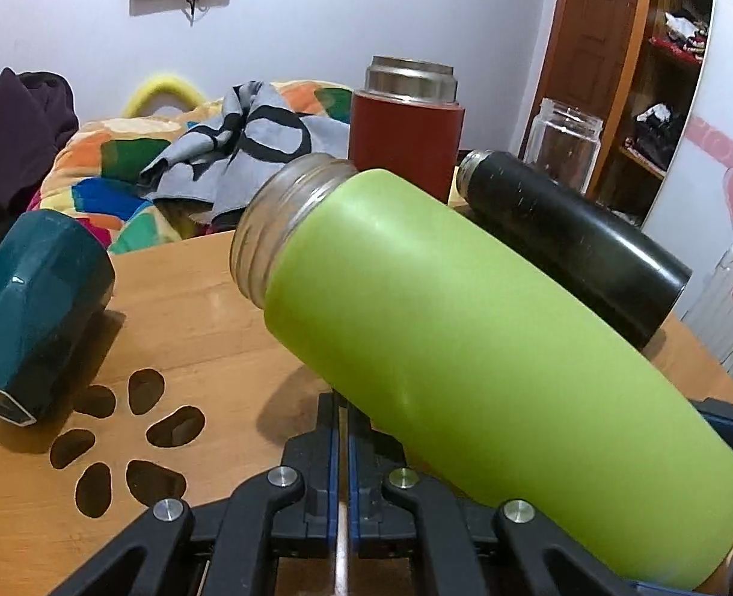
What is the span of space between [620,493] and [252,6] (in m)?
1.78

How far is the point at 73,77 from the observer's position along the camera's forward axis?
968mm

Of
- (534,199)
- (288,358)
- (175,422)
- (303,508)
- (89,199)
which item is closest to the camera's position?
(303,508)

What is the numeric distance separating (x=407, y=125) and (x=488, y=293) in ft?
0.38

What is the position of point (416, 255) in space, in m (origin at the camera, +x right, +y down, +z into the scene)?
(0.011, -0.010, 0.084)

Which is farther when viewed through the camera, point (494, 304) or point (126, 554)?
point (494, 304)

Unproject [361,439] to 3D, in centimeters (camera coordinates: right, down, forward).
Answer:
(-0.1, 3.8, 9.4)

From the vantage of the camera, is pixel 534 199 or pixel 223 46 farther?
pixel 223 46

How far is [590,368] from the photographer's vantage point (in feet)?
0.24

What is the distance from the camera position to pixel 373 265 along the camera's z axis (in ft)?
0.27

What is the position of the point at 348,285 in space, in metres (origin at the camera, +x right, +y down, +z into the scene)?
(-0.004, -0.003, 0.084)

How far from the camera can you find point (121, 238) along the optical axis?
0.38 meters

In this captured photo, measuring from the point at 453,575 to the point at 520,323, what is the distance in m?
0.06

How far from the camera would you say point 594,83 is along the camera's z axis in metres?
1.61

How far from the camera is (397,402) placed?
86 mm

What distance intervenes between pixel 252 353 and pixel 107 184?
55.6cm

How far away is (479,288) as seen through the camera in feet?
0.27

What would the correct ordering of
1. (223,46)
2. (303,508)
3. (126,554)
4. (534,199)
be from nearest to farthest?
(126,554) < (303,508) < (534,199) < (223,46)

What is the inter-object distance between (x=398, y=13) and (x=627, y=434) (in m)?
2.00

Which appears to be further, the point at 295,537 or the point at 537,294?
the point at 537,294

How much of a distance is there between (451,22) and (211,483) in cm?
220.4

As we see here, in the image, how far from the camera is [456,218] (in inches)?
3.70

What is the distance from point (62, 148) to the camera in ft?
1.77
